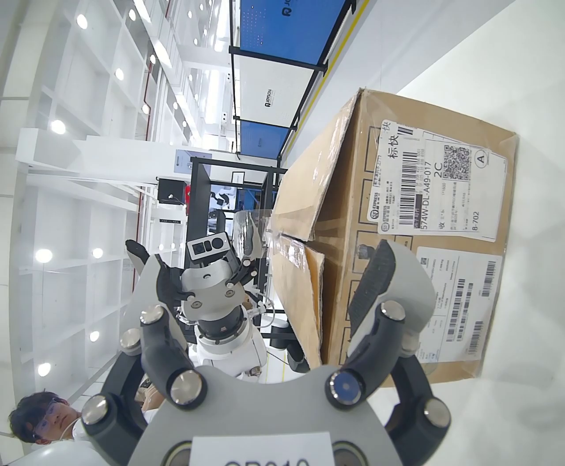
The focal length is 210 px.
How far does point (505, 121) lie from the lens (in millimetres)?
185

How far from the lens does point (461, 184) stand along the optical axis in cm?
16.8

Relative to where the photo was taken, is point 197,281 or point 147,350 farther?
point 197,281

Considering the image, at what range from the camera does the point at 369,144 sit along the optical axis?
15.2cm

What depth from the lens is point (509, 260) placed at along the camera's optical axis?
0.179 metres

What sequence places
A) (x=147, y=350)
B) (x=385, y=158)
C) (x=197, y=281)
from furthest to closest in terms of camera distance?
(x=197, y=281) > (x=385, y=158) > (x=147, y=350)

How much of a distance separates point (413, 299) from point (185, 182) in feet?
11.156

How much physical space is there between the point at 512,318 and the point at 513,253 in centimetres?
5.6

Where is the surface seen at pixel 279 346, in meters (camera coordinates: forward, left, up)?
(1.258, 0.010, -0.696)

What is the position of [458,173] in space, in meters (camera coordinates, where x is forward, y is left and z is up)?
(0.167, -0.144, 0.044)

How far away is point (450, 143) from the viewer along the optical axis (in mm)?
164

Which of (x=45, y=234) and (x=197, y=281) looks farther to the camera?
(x=45, y=234)

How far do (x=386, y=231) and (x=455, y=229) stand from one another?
0.064 m

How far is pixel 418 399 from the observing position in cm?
6.5

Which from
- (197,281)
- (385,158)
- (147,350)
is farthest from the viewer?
(197,281)

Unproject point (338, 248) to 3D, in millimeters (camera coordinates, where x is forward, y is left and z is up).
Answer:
(166, -45, -16)

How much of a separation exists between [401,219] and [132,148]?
152.18 inches

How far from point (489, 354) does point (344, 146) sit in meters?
0.231

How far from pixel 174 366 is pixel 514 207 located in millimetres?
273

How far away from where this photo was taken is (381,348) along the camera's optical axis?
6.2cm

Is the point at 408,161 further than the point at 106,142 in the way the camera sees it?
No

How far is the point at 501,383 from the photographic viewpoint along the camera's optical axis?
170 mm

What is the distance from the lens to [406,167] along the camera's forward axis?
0.159m
